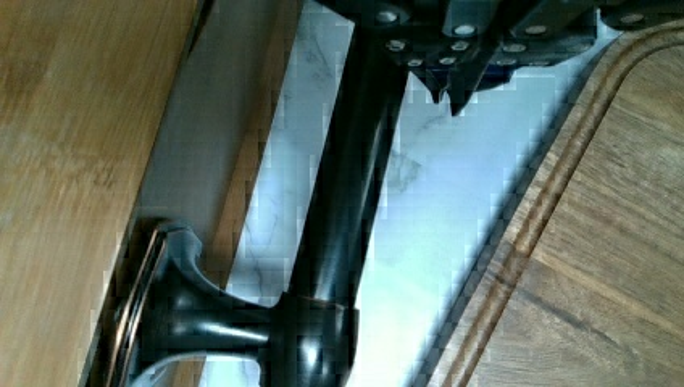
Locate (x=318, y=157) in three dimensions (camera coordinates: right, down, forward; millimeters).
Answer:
(-14, -14, 231)

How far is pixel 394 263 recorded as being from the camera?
0.23m

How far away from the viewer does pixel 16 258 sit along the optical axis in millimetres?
104

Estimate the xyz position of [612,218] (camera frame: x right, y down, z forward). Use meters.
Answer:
(0.120, 0.014, 0.227)

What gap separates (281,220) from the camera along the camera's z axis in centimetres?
22.6

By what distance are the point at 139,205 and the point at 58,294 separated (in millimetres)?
24

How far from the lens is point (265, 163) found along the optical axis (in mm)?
229

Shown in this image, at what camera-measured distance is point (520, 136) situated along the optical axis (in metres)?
0.24

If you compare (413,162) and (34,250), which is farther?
(413,162)

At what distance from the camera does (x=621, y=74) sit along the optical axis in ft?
0.78

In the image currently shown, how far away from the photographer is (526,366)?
21.5cm

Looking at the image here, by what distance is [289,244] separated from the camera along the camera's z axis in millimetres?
225

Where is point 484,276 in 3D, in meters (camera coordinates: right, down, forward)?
(0.060, 0.039, 0.222)

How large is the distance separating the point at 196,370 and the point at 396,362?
3.34 inches

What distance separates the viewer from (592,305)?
0.22m

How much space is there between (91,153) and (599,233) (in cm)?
20.8

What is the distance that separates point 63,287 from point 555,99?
0.719 feet

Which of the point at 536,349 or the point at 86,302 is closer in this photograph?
the point at 86,302

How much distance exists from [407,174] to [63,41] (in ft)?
0.51

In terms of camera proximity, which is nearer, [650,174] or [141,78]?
[141,78]

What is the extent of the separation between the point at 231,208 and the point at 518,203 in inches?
5.13
